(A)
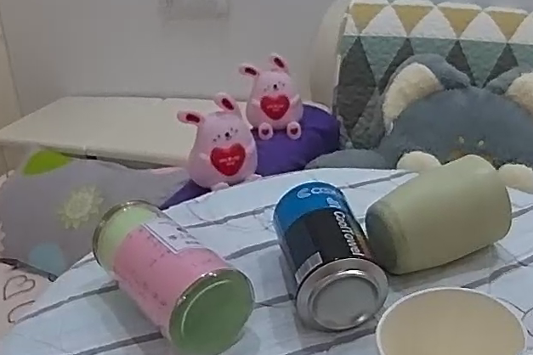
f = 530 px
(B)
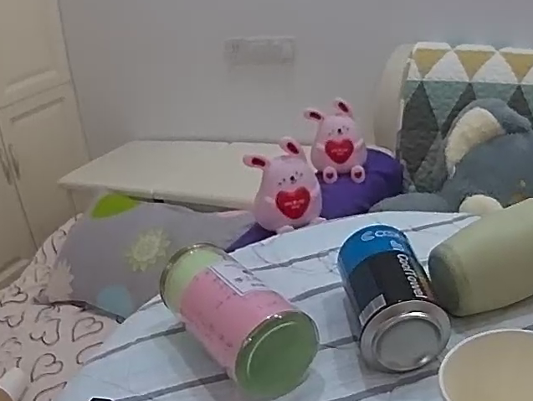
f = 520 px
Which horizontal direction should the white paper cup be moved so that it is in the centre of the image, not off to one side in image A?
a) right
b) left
b
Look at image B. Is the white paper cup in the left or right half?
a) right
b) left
a
